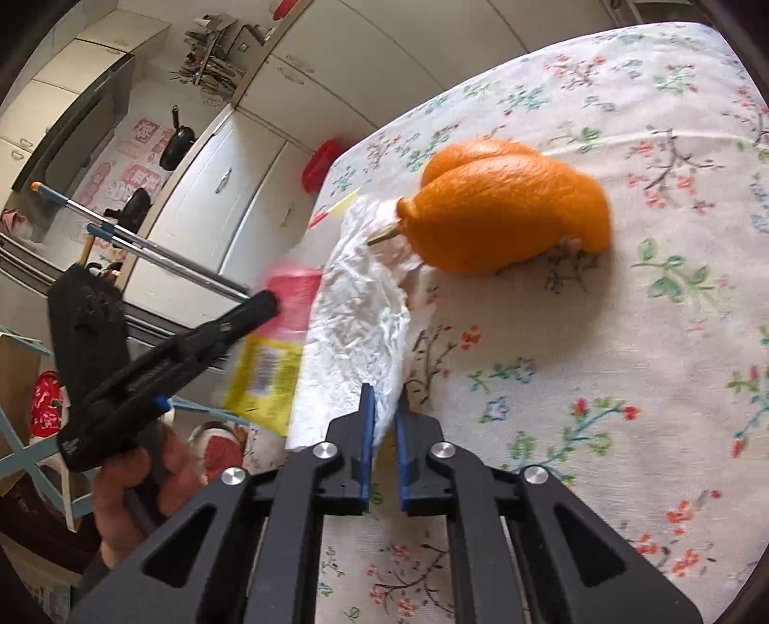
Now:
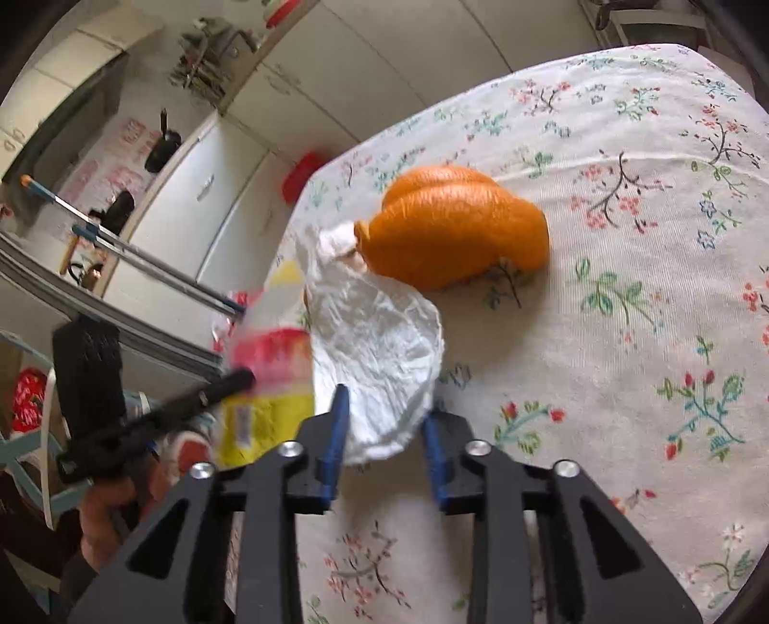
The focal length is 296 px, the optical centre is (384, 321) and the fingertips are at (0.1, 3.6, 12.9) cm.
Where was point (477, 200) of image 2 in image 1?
[538, 172]
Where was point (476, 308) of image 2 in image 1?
[537, 294]
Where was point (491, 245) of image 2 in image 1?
[558, 221]
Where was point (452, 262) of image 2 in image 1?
[511, 241]
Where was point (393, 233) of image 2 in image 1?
[443, 208]
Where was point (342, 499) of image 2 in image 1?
[385, 504]
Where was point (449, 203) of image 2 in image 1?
[507, 175]
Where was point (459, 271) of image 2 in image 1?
[518, 252]
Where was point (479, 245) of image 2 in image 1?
[544, 221]
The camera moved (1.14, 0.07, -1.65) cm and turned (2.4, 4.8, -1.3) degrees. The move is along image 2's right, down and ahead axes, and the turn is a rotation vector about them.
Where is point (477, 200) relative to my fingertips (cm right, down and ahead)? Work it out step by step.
Match in image 1: (538, 172)
Lens distortion: too large to triangulate
Estimated depth ~ 11.1 cm
Right of the camera ~ 3.8 cm
Down from the camera ~ -5.0 cm
Offset = (right, down, depth) - fingertips = (3.8, -5.0, 11.1) - (0.1, 3.6, 12.9) = (3.7, -8.6, -1.8) cm
Between the fingers? no
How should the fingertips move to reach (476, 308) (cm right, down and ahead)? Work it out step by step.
Match in image 1: (537, 294)
Lens distortion: too large to triangulate
Estimated depth ~ 13.1 cm
Right of the camera = (x - centre x) * depth / focal length = (476 - 384) * 13.1 / 296 = 4.1 cm
Down from the camera = (y - centre y) * depth / focal length = (308 - 321) * 13.1 / 296 = -0.6 cm
Offset = (right, down, depth) - fingertips = (4.1, -0.6, 13.1) - (0.1, 3.6, 12.9) = (4.0, -4.2, 0.2) cm
Between the fingers? no
